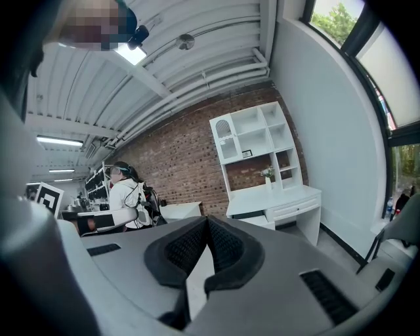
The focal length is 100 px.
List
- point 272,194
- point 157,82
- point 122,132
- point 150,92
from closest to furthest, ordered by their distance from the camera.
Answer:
point 272,194, point 157,82, point 150,92, point 122,132

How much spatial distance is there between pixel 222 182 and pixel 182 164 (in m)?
0.786

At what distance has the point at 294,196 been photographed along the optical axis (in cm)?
81.0

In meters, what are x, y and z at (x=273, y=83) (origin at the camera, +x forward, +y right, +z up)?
(1.317, 1.159, 1.476)

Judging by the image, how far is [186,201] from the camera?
67.08 inches

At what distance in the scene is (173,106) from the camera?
1.562 meters

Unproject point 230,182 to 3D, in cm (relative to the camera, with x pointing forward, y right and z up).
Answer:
(151.4, 32.8, -27.2)

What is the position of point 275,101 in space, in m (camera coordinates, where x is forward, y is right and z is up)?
(1.322, 1.107, 1.080)

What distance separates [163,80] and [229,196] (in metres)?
2.125

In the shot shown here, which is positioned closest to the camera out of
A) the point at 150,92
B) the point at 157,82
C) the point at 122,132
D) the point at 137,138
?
the point at 157,82

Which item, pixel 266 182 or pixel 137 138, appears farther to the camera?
pixel 137 138

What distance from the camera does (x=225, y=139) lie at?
124.6 centimetres

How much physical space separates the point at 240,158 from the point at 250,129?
1.749 ft

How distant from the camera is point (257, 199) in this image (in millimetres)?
1033

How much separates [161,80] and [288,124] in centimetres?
223.1

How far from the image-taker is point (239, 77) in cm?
120.4

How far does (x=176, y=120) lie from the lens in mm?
1802

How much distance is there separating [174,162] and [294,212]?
1860 millimetres

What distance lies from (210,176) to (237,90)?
1.597m

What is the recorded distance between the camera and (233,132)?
47.78 inches

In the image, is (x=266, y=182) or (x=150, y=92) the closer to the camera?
(x=266, y=182)

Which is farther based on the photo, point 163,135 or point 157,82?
point 163,135

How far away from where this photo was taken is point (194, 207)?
138.4 cm
